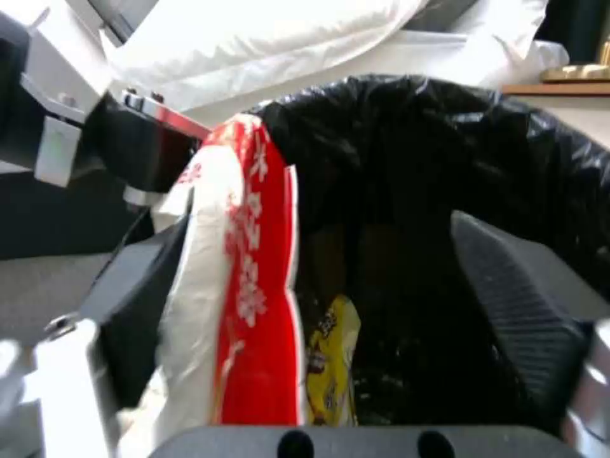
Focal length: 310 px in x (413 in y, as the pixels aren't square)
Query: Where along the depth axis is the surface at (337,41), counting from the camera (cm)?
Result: The camera is 58.4 centimeters from the surface at (337,41).
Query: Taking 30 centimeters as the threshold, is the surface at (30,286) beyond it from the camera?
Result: Yes.
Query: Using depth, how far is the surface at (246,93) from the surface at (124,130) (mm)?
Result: approx 435 millimeters
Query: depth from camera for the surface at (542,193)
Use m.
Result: About 0.146 meters from the camera.
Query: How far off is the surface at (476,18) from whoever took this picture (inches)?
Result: Approximately 30.8 inches.
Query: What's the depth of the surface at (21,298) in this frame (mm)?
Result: 584 millimeters from the camera.
